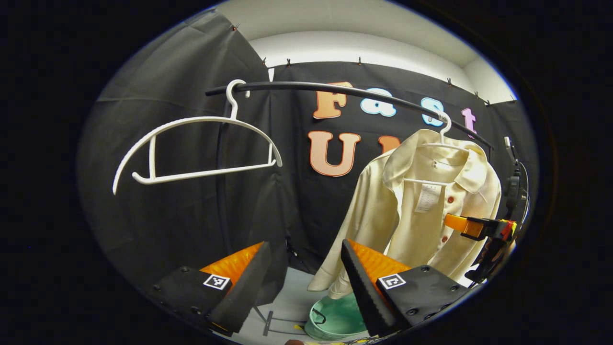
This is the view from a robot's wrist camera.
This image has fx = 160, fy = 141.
how far apart the surface at [288, 275] and the surface at [313, 235]
Answer in cm.
Estimated: 57.1 cm.
In terms of distance from the camera, does the surface at [288, 275] exceed the surface at [376, 279]?
yes
Depth reading at the surface at [313, 235] (cm)?
118.7 cm.
Measure the surface at [354, 208] to the surface at [376, 279], straight line. Answer in cm.
Best guess: 36.0 cm.
camera to the surface at [352, 70] distance pls
Answer in cm.
Somewhere near 89.1 cm.
